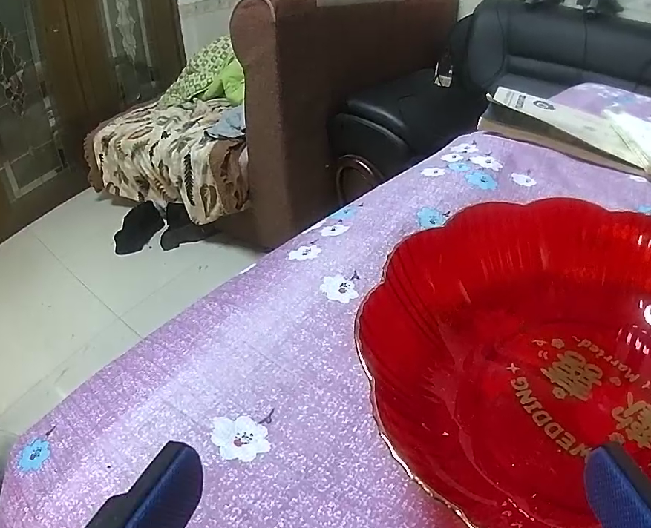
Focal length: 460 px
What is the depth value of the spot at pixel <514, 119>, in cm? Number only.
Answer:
38.6
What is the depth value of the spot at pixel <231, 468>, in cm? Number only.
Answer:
16.4
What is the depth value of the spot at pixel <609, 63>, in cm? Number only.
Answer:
118.9
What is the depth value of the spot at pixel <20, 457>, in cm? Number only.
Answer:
17.1
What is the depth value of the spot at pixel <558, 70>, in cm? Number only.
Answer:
131.5
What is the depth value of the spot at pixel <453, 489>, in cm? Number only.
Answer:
11.2
